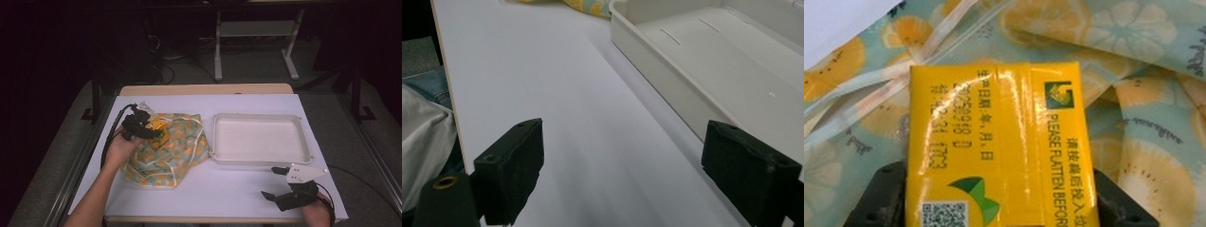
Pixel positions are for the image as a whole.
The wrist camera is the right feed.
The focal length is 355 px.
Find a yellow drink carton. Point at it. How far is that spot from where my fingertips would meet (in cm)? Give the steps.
Where the fingertips would meet: pixel (985, 190), depth ~ 11.4 cm
Yellow drink carton: pixel (1005, 216), depth ~ 7.7 cm
Ahead = object depth - fingertip depth = 7.7 - 11.4 = -3.7 cm
Right of the fingertips ~ 0.1 cm
Down from the fingertips ~ 0.3 cm
Distance = sqrt(ahead**2 + right**2 + down**2) = sqrt((-3.7)**2 + 0.1**2 + 0.3**2) = 3.7 cm
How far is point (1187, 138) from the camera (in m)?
0.146
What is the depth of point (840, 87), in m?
0.173
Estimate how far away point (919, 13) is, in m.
0.181
